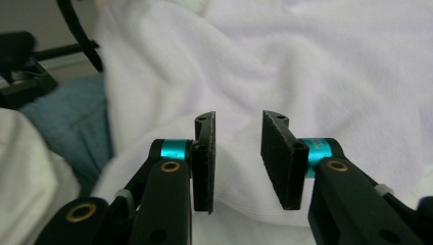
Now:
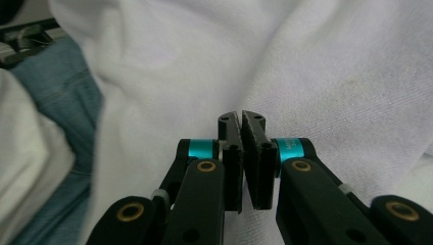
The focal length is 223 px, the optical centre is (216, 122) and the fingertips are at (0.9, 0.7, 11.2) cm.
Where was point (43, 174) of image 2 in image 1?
[53, 202]
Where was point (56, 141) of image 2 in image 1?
[64, 174]
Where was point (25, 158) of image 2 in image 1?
[37, 189]
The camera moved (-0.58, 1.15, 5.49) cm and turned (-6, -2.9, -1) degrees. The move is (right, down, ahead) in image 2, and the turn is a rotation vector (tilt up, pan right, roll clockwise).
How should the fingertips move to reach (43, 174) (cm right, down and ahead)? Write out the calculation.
Match in image 1: (53, 202)
Lens distortion: small
Without the rotation = (53, 202) rotated by (6, 2.9, 1) degrees = (73, 172)
Disparity in x = 73 − 43 = 30 px
Pixels from centre = 73 − 216 = -143 px
Depth = (focal length × move right − pixels from centre × move ahead) / disparity = (223 × (-0.58) − (-143) × 5.49) / 30 = (-129.34 − (-785.07)) / 30 = 655.73 / 30 = 21.9 cm
Right of the camera ≈ -17.2 cm
Down from the camera ≈ 5.2 cm
Offset = (right, down, depth) − fingertips = (-17.2, 5.2, 21.9) − (0.9, 0.7, 11.2) = (-18.1, 4.5, 10.7) cm
Between the fingers? no
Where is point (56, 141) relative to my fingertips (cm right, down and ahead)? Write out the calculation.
Match in image 1: (64, 174)
Lens distortion: small
Without the rotation = (64, 174) rotated by (6, 2.9, 1) degrees = (82, 146)
Disparity in x = 82 − 56 = 26 px
Pixels from centre = 82 − 216 = -134 px
Depth = (focal length × move right − pixels from centre × move ahead) / disparity = (223 × (-0.58) − (-134) × 5.49) / 26 = (-129.34 − (-735.66)) / 26 = 606.32 / 26 = 23.3 cm
Right of the camera ≈ -16.9 cm
Down from the camera ≈ 2.0 cm
Offset = (right, down, depth) − fingertips = (-16.9, 2.0, 23.3) − (0.9, 0.7, 11.2) = (-17.8, 1.3, 12.1) cm
Between the fingers? no
